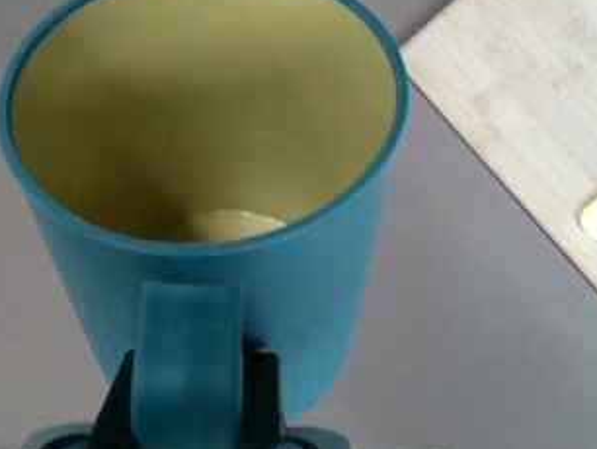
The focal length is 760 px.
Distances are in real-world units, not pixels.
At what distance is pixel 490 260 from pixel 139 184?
31.1 centimetres

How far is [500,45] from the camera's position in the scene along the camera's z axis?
0.415 metres

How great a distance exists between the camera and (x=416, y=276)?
462 mm

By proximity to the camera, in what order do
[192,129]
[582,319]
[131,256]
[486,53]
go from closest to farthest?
1. [131,256]
2. [192,129]
3. [486,53]
4. [582,319]

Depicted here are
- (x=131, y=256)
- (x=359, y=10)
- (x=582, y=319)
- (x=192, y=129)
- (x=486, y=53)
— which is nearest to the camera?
(x=131, y=256)

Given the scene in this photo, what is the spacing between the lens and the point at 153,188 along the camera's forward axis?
7.67 inches

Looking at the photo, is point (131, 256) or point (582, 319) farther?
point (582, 319)

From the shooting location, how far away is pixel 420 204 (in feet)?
1.483

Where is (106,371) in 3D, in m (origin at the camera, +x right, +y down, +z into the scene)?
(-0.044, 0.033, 0.175)

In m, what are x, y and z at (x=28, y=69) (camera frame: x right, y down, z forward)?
(-0.053, -0.030, 0.142)

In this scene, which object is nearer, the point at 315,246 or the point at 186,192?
the point at 315,246

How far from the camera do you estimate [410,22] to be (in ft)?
1.405

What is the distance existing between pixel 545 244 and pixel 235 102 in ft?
1.058

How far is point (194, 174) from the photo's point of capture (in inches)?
7.74

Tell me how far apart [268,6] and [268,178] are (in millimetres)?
52

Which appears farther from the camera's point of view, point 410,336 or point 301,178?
point 410,336

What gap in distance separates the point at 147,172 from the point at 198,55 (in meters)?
0.036

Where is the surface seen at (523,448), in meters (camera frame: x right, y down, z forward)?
(0.136, 0.134, 0.485)

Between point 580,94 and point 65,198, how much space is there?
0.336 metres

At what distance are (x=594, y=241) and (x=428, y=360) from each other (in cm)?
11.9

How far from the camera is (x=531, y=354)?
0.472 metres

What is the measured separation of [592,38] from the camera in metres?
0.413

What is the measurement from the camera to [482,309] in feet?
1.528
